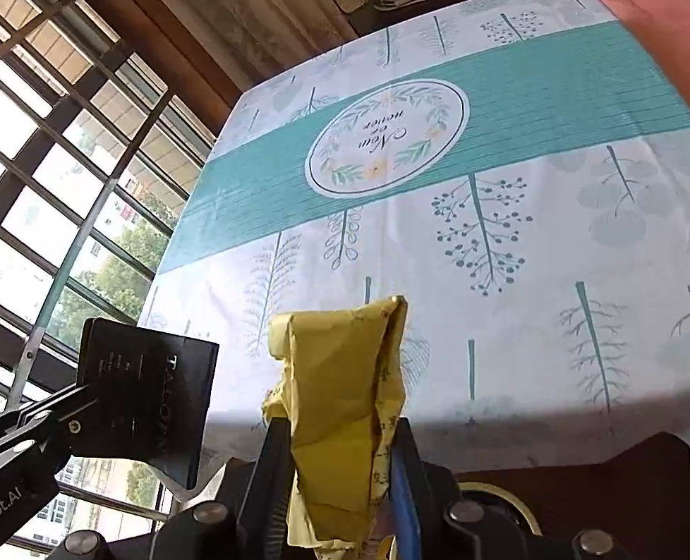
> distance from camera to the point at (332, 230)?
43.0 centimetres.
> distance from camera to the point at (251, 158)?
62.1 centimetres.
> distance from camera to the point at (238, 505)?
8.0 centimetres.
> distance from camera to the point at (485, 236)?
33.2 centimetres.
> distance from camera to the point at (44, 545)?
49.2 centimetres.
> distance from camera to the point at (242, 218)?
53.5 centimetres.
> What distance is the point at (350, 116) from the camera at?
54.4 centimetres.
